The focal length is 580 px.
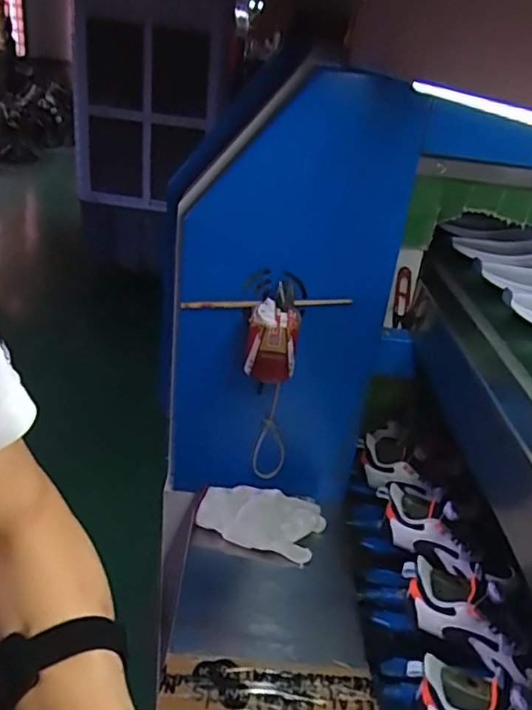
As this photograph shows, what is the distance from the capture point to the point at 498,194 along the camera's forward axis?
71.7cm

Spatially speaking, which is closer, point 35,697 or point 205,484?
point 35,697

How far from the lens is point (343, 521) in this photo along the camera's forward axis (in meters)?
0.941

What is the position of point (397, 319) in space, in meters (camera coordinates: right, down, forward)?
(0.187, -0.051, 0.822)

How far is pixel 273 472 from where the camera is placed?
0.897m

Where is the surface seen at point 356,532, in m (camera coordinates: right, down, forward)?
(0.143, 0.280, 0.923)

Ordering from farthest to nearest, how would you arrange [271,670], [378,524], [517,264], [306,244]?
[306,244] > [378,524] > [517,264] > [271,670]

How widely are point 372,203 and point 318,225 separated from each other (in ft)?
0.498

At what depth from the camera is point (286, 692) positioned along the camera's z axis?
65.3 cm

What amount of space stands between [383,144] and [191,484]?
577 mm

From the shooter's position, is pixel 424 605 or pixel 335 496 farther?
pixel 335 496

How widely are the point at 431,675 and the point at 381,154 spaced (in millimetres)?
638

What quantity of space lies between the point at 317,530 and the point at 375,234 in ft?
1.567

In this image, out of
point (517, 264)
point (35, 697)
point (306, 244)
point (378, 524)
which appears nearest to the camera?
point (35, 697)

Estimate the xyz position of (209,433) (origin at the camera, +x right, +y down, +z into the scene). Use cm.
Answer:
(-8.6, 12.0, 89.4)

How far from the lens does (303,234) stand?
1066mm

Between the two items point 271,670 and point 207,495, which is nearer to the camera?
point 271,670

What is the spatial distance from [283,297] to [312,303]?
50mm

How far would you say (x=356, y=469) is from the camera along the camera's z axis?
1.041 m

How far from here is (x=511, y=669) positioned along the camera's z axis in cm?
71.2

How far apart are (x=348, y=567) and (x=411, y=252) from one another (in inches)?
18.60

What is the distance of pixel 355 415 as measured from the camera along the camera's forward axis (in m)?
0.874

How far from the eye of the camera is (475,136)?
0.627 meters
